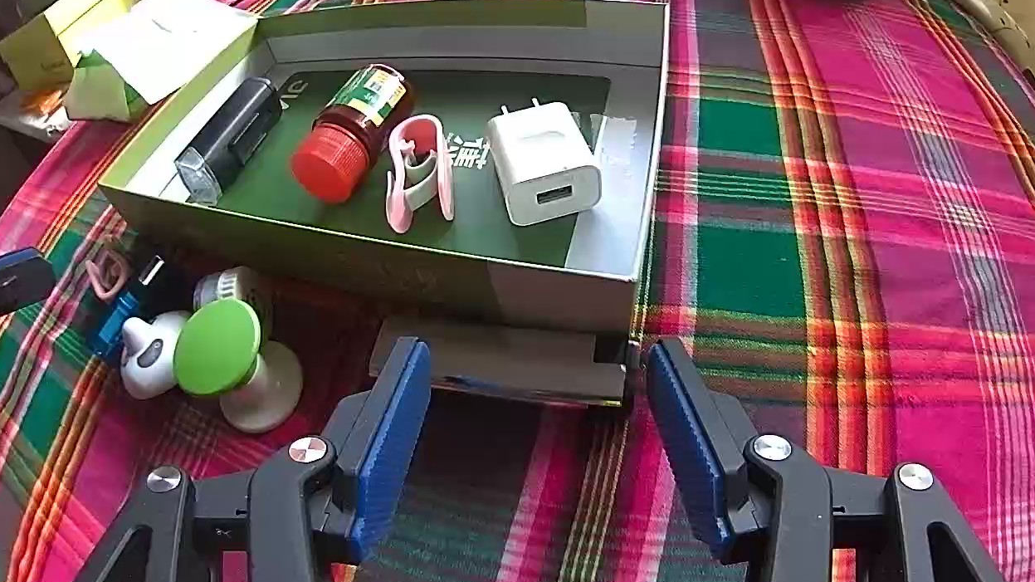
Question: Seen from the camera, which is farther off, the open green box @ [621, 130] or the white charger @ [546, 163]?
Answer: open green box

Question: What is the true 3D distance from the blue USB stick @ [119, 317] to the red-capped bottle @ [351, 143], in m? Digits only.
Answer: 0.120

Question: Camera-to-blue USB stick @ [119, 317] range, in m? Digits only.
Answer: 0.148

Question: how far away is the pink clip @ [417, 172] from the camera in this shot
Give it in m. Digits only.
Answer: 0.189

Question: Looking at this photo, what's the depth of the red-capped bottle @ [351, 143], in m? Digits only.
Answer: 0.186

Question: What's the minimum gripper opening that fits around the white charger @ [546, 163], in m? Digits only.
Answer: 0.033

